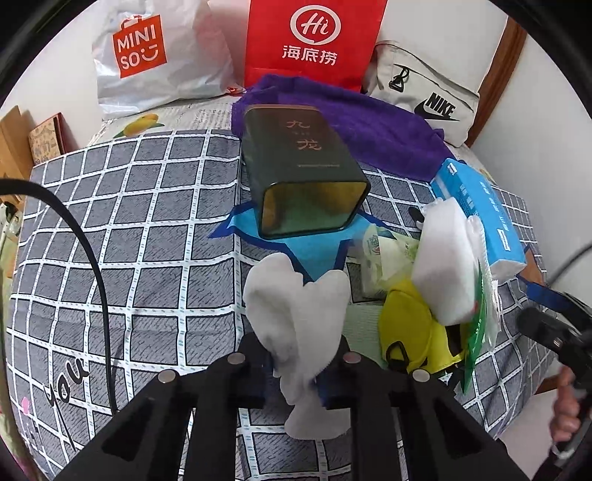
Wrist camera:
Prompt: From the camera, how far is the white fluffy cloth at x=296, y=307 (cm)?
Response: 7.5 cm

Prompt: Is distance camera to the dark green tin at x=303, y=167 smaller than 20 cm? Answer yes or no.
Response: yes

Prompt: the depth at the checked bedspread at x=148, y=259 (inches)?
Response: 5.9 in

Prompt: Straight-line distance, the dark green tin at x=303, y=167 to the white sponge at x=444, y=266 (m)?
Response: 0.107 m

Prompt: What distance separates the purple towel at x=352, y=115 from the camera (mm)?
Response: 328 mm

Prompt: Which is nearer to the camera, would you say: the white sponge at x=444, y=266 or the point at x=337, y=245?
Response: the white sponge at x=444, y=266

